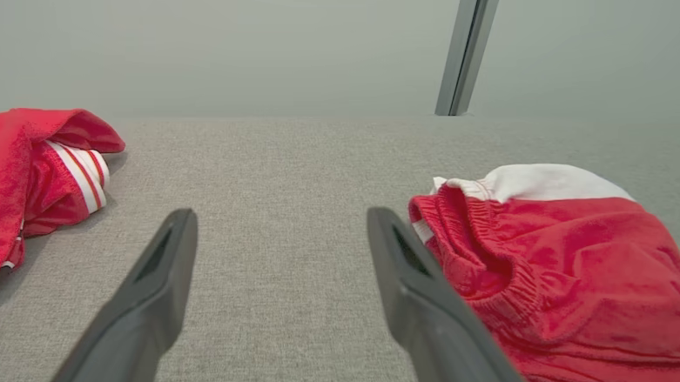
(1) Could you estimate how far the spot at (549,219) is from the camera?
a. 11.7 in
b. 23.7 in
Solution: a.
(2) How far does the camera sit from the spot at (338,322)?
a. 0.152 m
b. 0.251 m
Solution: b.
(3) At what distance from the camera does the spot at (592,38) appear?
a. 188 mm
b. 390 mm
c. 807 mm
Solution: c.
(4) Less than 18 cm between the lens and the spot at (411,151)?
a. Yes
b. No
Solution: b.
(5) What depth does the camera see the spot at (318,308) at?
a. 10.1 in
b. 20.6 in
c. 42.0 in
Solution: a.
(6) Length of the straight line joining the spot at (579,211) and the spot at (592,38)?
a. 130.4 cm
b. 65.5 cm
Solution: b.
